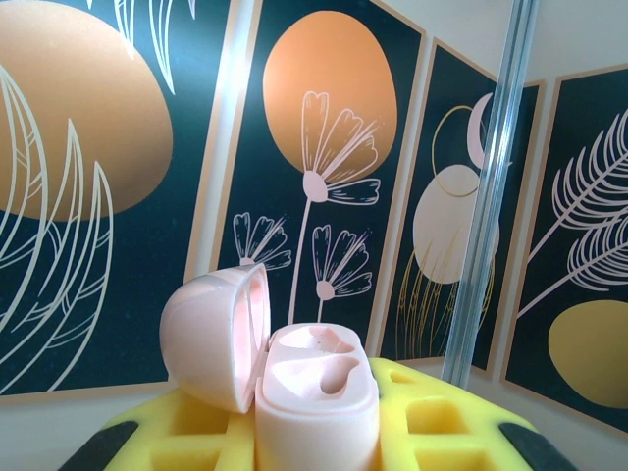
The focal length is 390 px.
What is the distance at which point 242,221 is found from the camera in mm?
546

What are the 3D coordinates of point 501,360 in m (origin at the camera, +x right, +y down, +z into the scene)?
(0.391, 0.253, 0.794)

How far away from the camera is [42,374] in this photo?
1.419ft

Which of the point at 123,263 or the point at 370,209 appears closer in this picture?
the point at 123,263

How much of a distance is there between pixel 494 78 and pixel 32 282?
903 millimetres

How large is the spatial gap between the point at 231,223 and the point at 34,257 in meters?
0.227

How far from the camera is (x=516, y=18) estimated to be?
0.835 metres

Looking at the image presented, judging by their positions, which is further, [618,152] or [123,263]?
[618,152]

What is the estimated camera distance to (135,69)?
44.5 cm

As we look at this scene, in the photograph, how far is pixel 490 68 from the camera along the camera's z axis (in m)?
0.821

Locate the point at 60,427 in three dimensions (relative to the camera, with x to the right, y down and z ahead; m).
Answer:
(-0.294, 0.221, 0.448)

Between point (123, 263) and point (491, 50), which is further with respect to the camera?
point (491, 50)

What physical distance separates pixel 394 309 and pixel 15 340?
58.5cm

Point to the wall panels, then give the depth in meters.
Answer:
(324,147), 0.607 meters

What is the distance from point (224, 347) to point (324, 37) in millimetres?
606

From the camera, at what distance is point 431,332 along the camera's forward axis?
32.34 inches

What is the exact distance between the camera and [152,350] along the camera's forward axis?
1.636ft

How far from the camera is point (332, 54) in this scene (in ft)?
1.943
